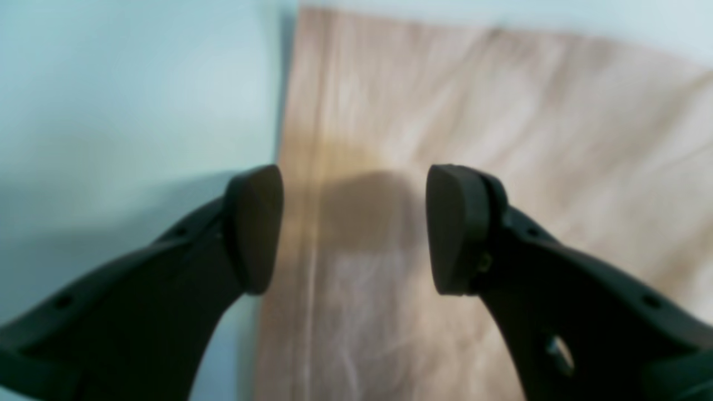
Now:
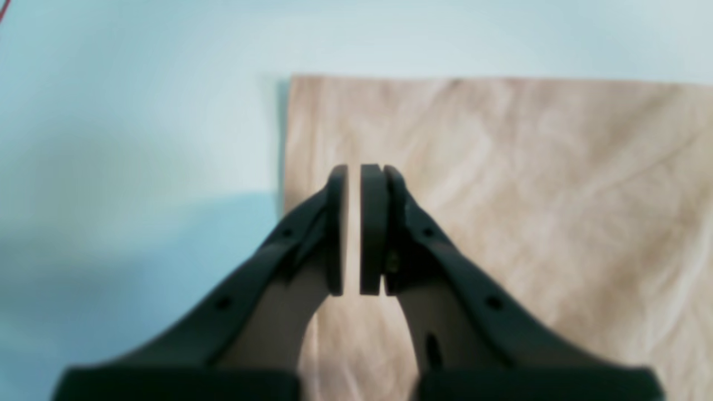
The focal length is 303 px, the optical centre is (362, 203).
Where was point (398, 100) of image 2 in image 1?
[429, 45]
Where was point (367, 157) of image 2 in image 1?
[388, 106]
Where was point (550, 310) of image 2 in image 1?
hidden
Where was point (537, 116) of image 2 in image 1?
[592, 76]
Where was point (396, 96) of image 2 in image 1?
[426, 40]
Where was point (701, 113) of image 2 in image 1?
out of view
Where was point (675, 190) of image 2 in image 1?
out of view
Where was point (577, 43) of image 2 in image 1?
out of view
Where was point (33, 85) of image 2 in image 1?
out of view
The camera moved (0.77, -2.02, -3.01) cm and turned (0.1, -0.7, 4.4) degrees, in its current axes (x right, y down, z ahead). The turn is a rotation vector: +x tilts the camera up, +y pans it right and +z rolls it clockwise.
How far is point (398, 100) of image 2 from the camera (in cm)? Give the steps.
Match in image 1: (429, 45)
Lens distortion: small
Without the rotation = (429, 45) rotated by (-0.1, 0.7, -4.4) degrees = (420, 40)
Disparity in y = 40 - 100 = -60 px
Pixels from centre = 40 - 203 = -163 px
Depth = (focal length * move down - pixels from centre * move ahead) / disparity = (303 * (-2.02) - (-163) * (-3.01)) / (-60) = (-612.06 - 490.63) / (-60) = -1102.69 / (-60) = 18.4 cm
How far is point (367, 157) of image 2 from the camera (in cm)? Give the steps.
Match in image 1: (388, 106)
Lens distortion: small
Without the rotation = (388, 106) rotated by (-0.1, 0.7, -4.4) degrees = (384, 105)
Disparity in y = 105 - 157 = -52 px
Pixels from centre = 105 - 203 = -98 px
Depth = (focal length * move down - pixels from centre * move ahead) / disparity = (303 * (-2.02) - (-98) * (-3.01)) / (-52) = (-612.06 - 294.98) / (-52) = -907.04 / (-52) = 17.4 cm
